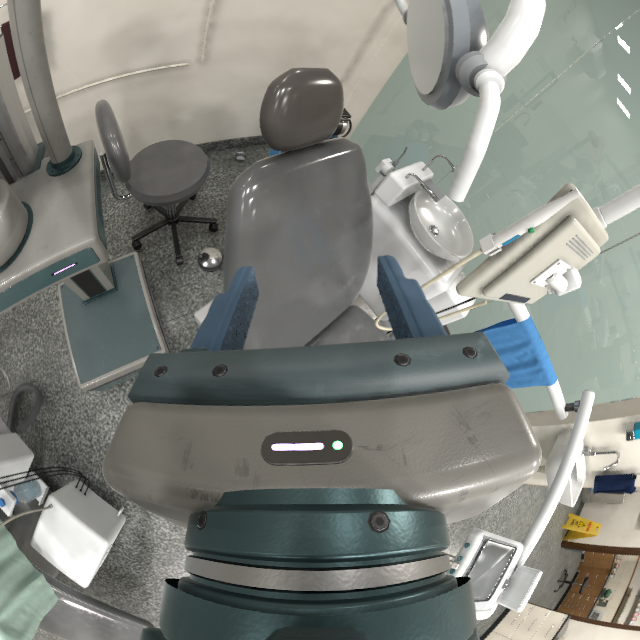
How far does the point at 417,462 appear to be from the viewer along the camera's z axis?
4.8 cm

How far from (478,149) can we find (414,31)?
0.807ft

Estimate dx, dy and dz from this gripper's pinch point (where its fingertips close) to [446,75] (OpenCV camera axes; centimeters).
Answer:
(12.9, -21.8, 1.8)

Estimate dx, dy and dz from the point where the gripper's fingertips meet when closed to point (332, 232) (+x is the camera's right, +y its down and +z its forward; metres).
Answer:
(0.032, -0.179, 0.467)

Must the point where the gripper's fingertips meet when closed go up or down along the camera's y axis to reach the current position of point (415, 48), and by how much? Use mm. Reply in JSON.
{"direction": "up", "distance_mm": 338}

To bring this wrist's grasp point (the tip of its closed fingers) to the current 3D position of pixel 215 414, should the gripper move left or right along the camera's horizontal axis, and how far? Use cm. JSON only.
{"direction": "left", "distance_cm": 2.3}

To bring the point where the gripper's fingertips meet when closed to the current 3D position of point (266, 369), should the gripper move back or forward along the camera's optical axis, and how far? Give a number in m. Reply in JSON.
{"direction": "back", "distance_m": 0.089}

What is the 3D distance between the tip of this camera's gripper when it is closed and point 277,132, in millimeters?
370

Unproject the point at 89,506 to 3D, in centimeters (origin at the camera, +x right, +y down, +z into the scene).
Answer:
(-94.7, 76.7, 66.8)

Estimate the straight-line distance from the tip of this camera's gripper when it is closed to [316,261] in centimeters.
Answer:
49.5

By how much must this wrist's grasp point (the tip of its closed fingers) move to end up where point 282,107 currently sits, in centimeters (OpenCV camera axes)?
(-5.7, -31.2, 18.7)

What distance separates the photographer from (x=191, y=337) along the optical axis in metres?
1.255

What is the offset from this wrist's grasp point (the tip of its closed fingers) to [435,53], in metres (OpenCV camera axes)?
(0.124, -0.255, 0.015)

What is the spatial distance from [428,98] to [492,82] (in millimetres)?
140

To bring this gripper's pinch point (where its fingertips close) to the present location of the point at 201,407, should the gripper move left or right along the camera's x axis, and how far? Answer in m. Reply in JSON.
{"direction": "left", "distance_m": 0.028}

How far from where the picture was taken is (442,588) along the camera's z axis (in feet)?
0.092

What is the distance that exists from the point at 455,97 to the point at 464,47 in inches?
2.57

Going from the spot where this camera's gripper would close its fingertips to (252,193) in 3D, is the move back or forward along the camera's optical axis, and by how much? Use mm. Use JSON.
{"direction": "forward", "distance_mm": 260}

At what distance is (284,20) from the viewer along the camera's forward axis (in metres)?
0.812

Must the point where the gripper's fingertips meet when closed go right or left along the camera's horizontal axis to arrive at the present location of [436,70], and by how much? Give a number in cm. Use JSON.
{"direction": "right", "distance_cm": 12.6}
